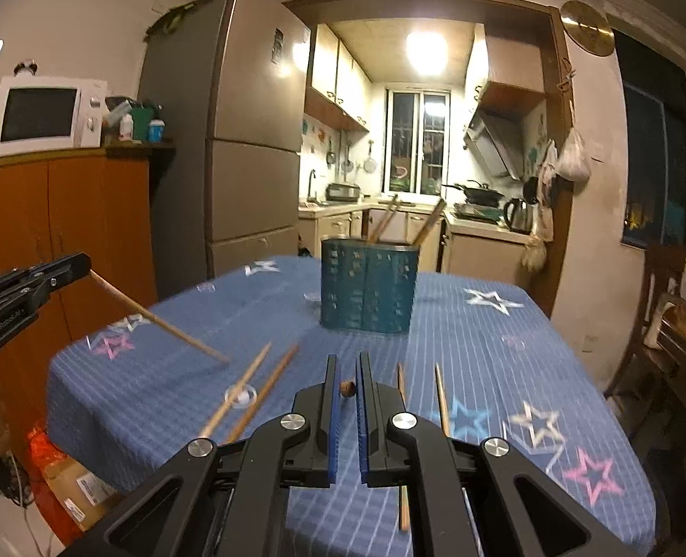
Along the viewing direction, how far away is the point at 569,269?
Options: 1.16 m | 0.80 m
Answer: 1.16 m
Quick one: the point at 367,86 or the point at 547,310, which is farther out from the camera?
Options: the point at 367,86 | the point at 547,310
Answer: the point at 367,86
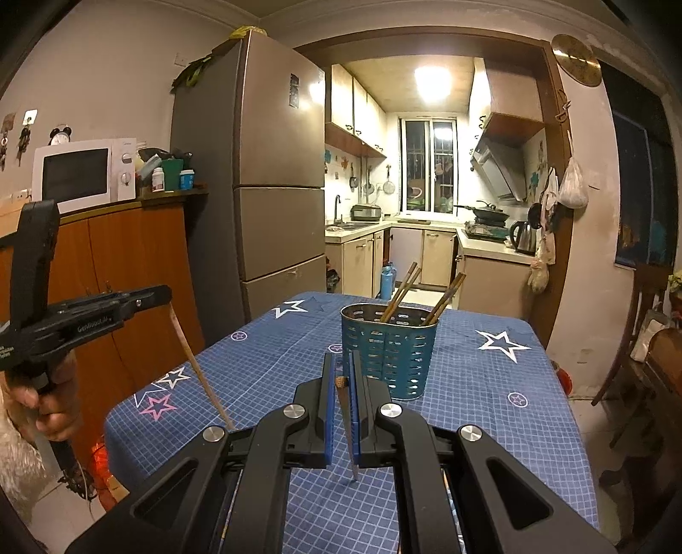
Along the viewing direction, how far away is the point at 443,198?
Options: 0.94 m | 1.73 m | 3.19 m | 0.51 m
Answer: 3.19 m
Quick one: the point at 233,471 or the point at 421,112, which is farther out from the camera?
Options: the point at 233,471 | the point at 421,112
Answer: the point at 421,112
